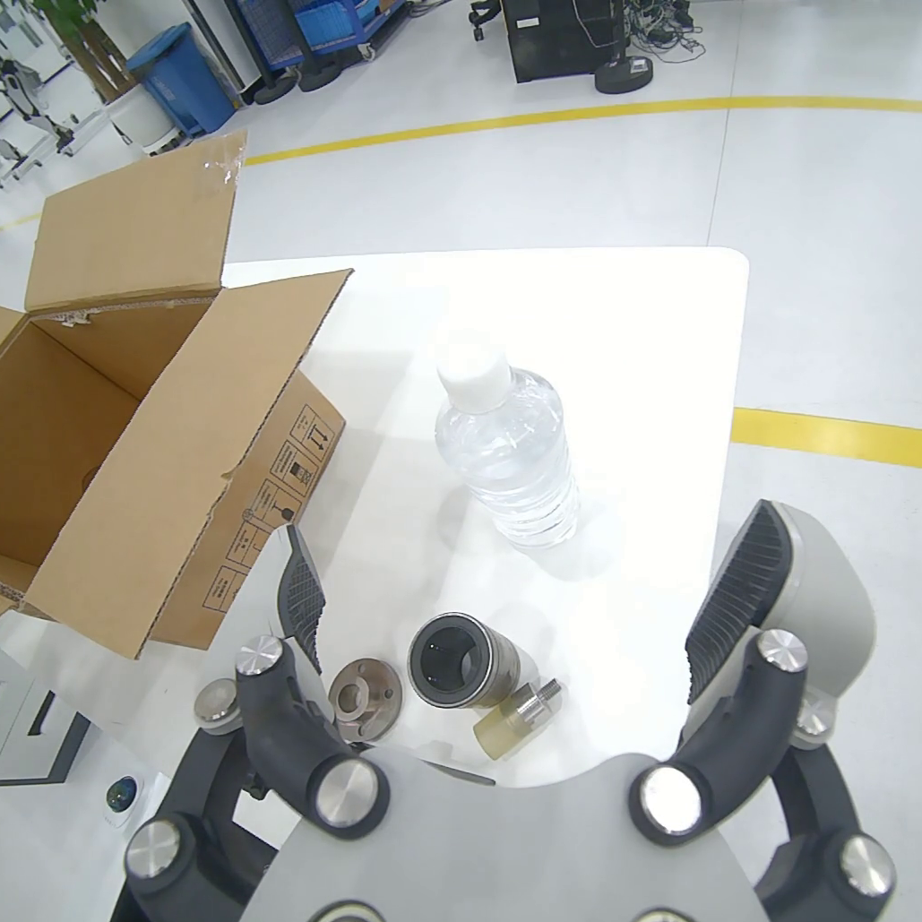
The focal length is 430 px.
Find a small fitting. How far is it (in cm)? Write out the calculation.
Pixel: (522, 712)
Opposite edges: (482, 747), (560, 685)
Apparent size = sqrt((560 - 482)^2 + (747 - 685)^2) = 100 px
True size ≈ 5.9 cm
Distance = focal length * true size / apparent size = 430 * 5.9 / 100 = 25.4 cm
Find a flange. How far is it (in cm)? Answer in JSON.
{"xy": [364, 693], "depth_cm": 28.7}
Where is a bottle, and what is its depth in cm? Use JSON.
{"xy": [507, 458], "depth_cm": 20.8}
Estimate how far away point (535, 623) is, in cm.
29.9
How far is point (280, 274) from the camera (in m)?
0.629
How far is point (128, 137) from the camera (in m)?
2.653
